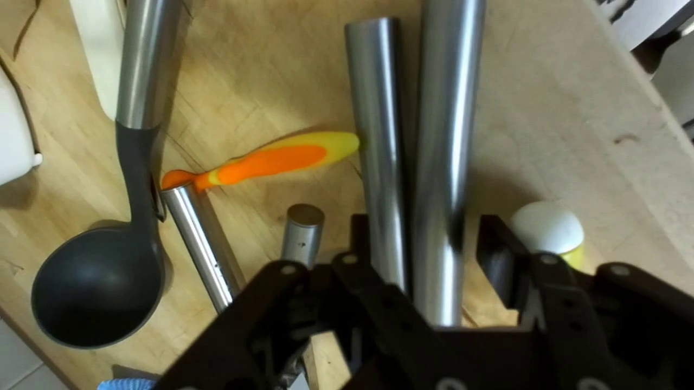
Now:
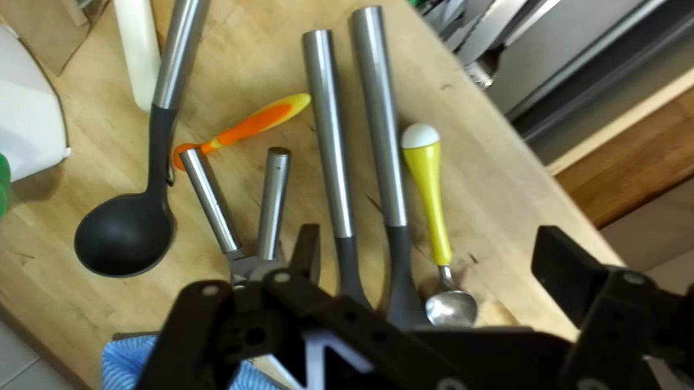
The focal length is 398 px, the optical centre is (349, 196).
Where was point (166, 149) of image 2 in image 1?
[150, 176]
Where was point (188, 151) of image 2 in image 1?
[175, 190]
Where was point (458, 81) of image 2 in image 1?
[655, 132]
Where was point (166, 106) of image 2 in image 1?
[136, 125]
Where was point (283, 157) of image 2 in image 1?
[310, 228]
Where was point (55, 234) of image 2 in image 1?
[40, 249]
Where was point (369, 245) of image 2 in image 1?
hidden
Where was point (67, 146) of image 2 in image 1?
[36, 152]
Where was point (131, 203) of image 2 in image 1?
[112, 239]
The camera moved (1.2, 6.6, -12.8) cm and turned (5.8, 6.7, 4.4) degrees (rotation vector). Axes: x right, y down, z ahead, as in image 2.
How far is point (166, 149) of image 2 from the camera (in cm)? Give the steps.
In image 1: (150, 176)
Lens distortion: small
With the camera's turn undone = (150, 176) rotated by (-5.8, -6.7, -4.4) degrees = (88, 235)
Parallax in y = 235 - 149 = 86 px
Pixels from centre = 235 - 196 = 39 px
Depth = (focal length * move down - pixels from centre * move ahead) / parallax = (398 * 6.6 - 39 * (-12.8)) / 86 = (2626.8 - (-499.2)) / 86 = 3126 / 86 = 36.3 cm
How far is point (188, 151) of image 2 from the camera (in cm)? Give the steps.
In image 1: (175, 190)
Lens distortion: small
With the camera's turn undone = (175, 190) rotated by (-5.8, -6.7, -4.4) degrees = (117, 247)
Parallax in y = 247 - 151 = 96 px
Pixels from centre = 247 - 196 = 51 px
Depth = (focal length * move down - pixels from centre * move ahead) / parallax = (398 * 6.6 - 51 * (-12.8)) / 96 = (2626.8 - (-652.8)) / 96 = 3279.6 / 96 = 34.2 cm
